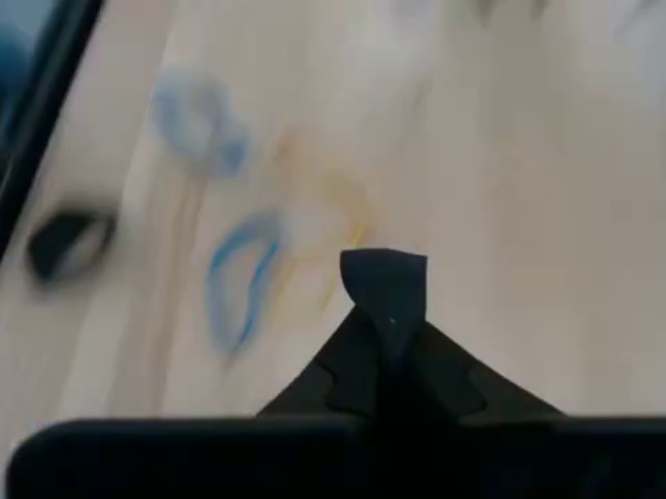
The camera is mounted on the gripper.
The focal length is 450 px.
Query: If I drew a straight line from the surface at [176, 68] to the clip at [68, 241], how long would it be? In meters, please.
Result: 0.140 m
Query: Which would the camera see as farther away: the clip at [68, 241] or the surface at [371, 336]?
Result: The clip at [68, 241]
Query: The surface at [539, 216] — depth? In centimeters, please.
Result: 30.9 cm
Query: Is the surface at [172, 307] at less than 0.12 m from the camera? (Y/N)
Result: N
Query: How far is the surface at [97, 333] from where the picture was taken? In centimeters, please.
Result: 23.4 cm
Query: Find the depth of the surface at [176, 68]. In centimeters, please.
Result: 30.8 cm
